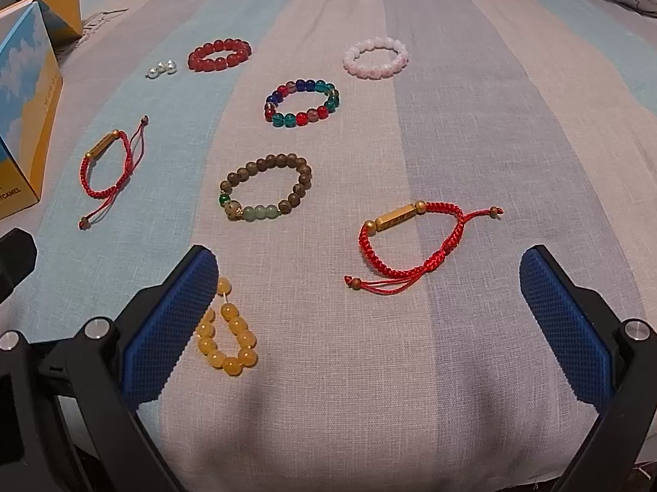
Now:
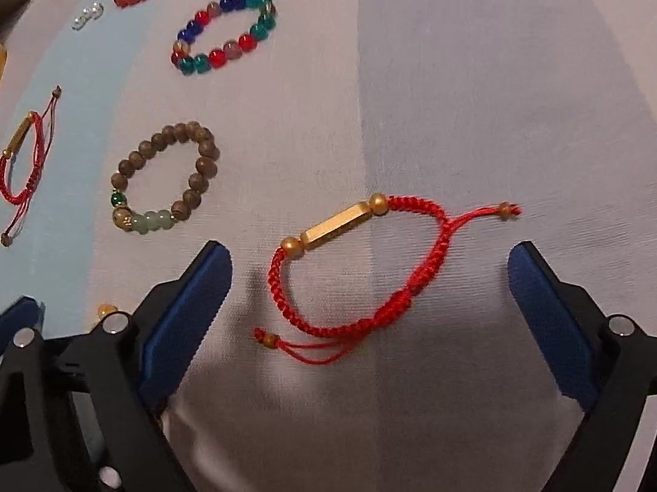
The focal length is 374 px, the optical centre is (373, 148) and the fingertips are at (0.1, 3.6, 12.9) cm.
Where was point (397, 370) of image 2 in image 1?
[440, 297]
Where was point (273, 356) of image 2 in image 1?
[356, 294]
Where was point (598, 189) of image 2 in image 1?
[548, 206]
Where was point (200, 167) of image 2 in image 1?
[302, 180]
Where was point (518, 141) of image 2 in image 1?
[499, 179]
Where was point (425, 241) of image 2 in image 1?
[448, 227]
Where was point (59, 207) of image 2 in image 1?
[151, 203]
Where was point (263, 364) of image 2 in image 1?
[349, 300]
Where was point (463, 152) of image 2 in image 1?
[467, 183]
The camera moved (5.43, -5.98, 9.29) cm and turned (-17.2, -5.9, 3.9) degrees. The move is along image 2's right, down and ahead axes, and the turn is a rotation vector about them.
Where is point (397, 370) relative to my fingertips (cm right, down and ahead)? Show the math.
Match in image 1: (440, 297)
Lens distortion: too large to triangulate
Depth ≈ 11.6 cm
Right of the camera ≈ 0.9 cm
Down from the camera ≈ 7.9 cm
Offset = (right, down, depth) - fingertips = (0.9, 7.9, 11.6) - (0.1, 3.6, 12.9) = (0.8, 4.3, -1.3) cm
Between the fingers? no
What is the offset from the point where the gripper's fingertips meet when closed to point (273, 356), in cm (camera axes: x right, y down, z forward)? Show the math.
Match in image 1: (356, 294)
Lens distortion: too large to triangulate
Depth ≈ 12.2 cm
Right of the camera ≈ -3.8 cm
Down from the camera ≈ 7.9 cm
Offset = (right, down, depth) - fingertips = (-3.8, 7.9, 12.2) - (0.1, 3.6, 12.9) = (-3.9, 4.3, -0.7) cm
Between the fingers? no
